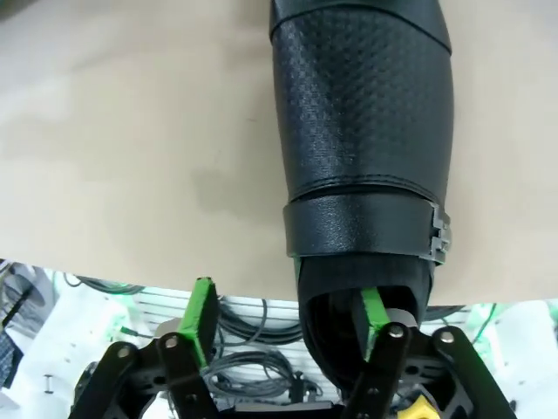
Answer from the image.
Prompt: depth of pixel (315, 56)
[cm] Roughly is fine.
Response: 11 cm

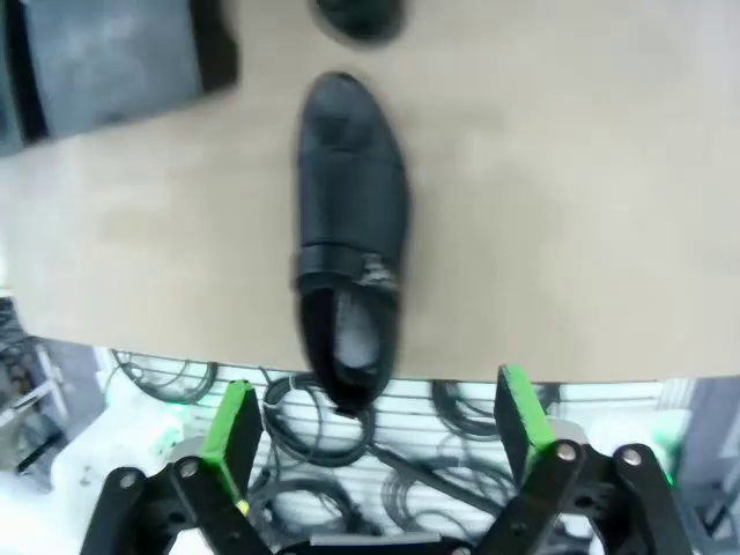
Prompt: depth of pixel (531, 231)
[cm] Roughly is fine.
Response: 33 cm

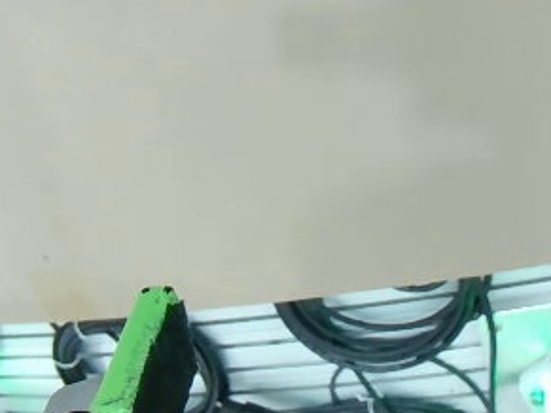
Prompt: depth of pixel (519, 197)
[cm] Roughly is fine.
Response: 33 cm

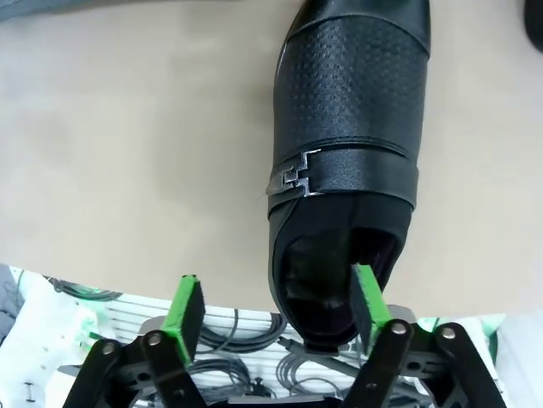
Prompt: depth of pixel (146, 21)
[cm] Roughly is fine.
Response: 18 cm

